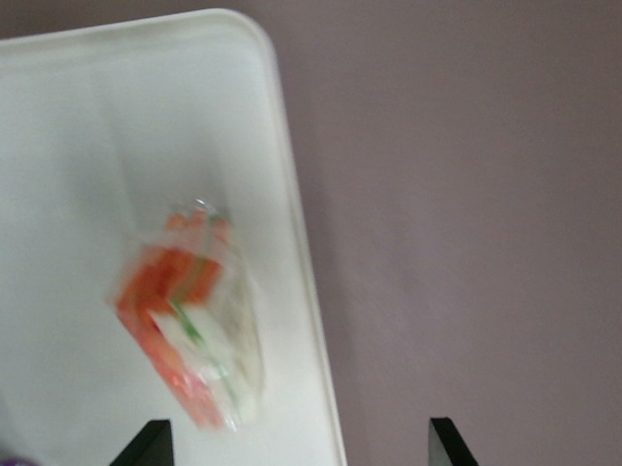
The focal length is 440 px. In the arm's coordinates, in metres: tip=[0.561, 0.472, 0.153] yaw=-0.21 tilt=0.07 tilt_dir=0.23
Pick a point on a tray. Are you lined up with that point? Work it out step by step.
Tray: pixel (99, 127)
Where the gripper would land: (306, 326)
Error right in the picture ≈ -0.133 m
Error up in the picture ≈ 0.138 m
Picture right, in the arm's axes = (cos(yaw), sin(yaw)) = (cos(-0.21), sin(-0.21)) = (0.978, -0.208)
Picture up, in the arm's axes = (-sin(yaw), cos(yaw)) = (0.208, 0.978)
Move = error right · picture right + error up · picture up = -0.133 · (0.978, -0.208) + 0.138 · (0.208, 0.978) = (-0.101, 0.163) m
Target = tip + move = (0.561, 0.472) + (-0.101, 0.163) = (0.460, 0.635) m
Length of the move = √((-0.101)² + 0.163²) = 0.192 m
Lined up (within 0.02 m)? 0.192 ≥ 0.02, so no
